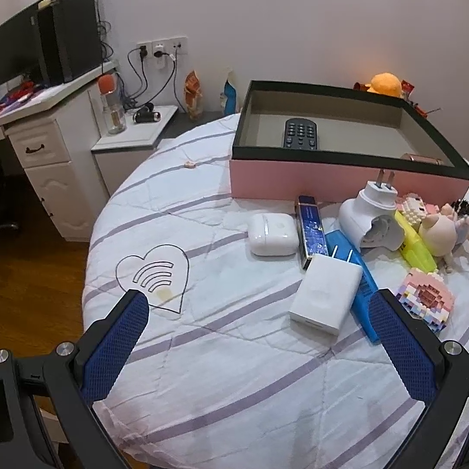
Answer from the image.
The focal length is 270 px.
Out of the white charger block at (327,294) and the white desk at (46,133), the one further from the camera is the white desk.
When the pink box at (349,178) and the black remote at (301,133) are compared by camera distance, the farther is the black remote.
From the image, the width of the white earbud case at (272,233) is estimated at 4.1 centimetres.
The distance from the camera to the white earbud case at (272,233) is 21.9 centimetres.
